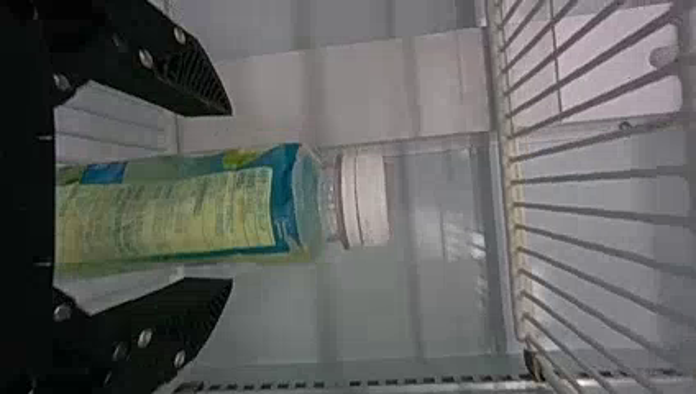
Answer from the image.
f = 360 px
i need the depth for pixel x=196, y=71
Measure in centimetres. Format: JSON
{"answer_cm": 16.0}
How far does the camera sit from the bottle located at x=173, y=210, in centimetres? Format: JSON
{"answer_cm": 13.8}
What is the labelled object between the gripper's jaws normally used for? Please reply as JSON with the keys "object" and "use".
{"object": "bottle", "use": "holding liquid"}
please estimate depth for pixel x=329, y=307
Measure in centimetres. Format: JSON
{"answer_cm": 31.9}
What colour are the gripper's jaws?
The gripper's jaws are black.
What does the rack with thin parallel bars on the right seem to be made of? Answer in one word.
Metal
